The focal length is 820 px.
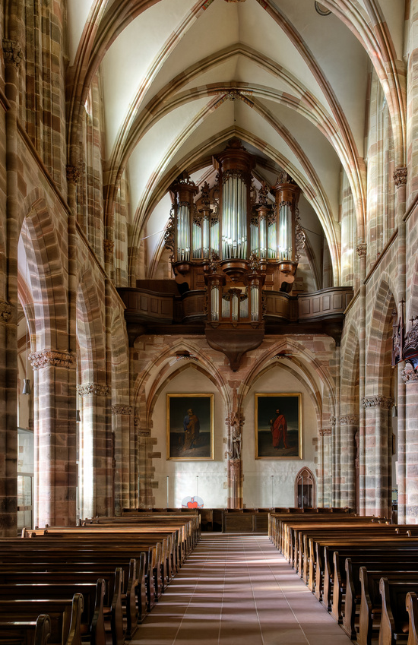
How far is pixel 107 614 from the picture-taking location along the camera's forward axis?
725 centimetres

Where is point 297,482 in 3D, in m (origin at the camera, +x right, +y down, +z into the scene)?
(3.67, 6.60, 33.96)

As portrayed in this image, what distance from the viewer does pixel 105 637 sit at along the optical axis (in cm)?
687

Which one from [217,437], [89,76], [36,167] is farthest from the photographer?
[217,437]

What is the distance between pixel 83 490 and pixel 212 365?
8.36 m

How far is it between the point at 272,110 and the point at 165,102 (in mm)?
4909

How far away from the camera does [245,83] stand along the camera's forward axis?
27279 millimetres

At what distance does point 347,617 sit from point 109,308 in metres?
16.2

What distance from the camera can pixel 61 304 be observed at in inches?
687

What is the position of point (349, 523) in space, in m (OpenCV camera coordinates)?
(2.73, 3.90, 15.91)

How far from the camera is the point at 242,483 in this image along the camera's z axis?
107ft

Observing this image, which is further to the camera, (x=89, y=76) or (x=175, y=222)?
(x=175, y=222)

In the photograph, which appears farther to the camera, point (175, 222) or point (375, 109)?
point (175, 222)

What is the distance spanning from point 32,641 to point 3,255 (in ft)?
28.3

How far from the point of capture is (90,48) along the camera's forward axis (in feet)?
59.9

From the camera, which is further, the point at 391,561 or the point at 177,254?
the point at 177,254

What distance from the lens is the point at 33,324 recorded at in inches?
695

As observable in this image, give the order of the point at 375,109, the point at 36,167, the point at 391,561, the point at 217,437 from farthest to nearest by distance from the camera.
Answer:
the point at 217,437, the point at 375,109, the point at 36,167, the point at 391,561

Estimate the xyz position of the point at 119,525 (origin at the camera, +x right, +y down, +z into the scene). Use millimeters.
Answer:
(-1764, 4012, 16359)

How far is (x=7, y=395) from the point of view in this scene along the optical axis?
487 inches

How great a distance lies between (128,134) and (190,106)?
519cm

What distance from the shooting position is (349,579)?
7.43 meters

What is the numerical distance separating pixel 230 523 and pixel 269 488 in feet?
28.1
